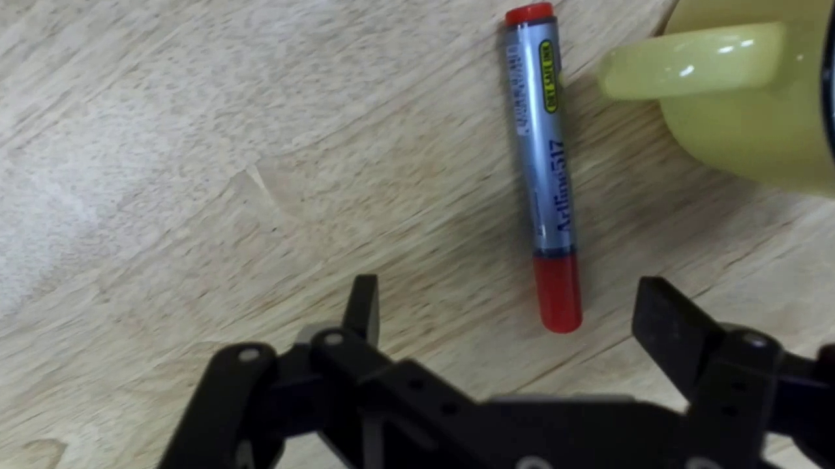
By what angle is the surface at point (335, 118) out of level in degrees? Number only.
0
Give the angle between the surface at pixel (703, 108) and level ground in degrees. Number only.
85
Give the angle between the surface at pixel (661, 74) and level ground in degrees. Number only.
53
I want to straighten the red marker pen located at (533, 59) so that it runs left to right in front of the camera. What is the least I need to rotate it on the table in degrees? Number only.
79
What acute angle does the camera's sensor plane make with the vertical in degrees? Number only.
74
